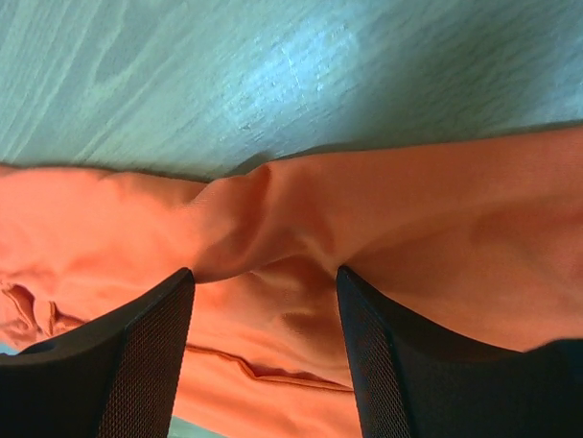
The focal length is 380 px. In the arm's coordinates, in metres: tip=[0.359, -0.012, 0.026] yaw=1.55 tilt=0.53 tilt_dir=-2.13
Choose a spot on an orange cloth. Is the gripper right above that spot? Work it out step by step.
Orange cloth: pixel (466, 231)
Going straight down, the gripper lands at: (269, 266)
Gap right in the image ≈ 0.065 m
Gap up in the image ≈ 0.033 m
Image right, in the arm's axes = (cos(yaw), sin(yaw)) = (cos(1.55), sin(1.55)) = (0.021, 1.000)
Image up, in the arm's axes = (-sin(yaw), cos(yaw)) = (-1.000, 0.021)
Move = gap right × image right + gap up × image up = 0.065 × (0.021, 1.000) + 0.033 × (-1.000, 0.021) = (-0.032, 0.066) m
New position = tip + move = (0.359, -0.012) + (-0.032, 0.066) = (0.327, 0.054) m
Length of the move = √((-0.032)² + 0.066²) = 0.073 m
Lined up (within 0.02 m)? 0.073 ≥ 0.02, so no
